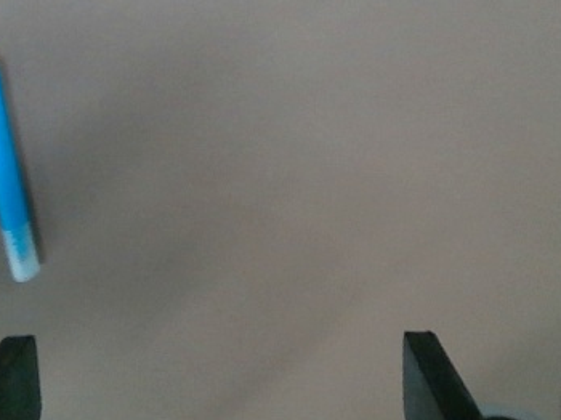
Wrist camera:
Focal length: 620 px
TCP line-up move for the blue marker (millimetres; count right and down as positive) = (-126, -15)
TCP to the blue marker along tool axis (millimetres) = 173
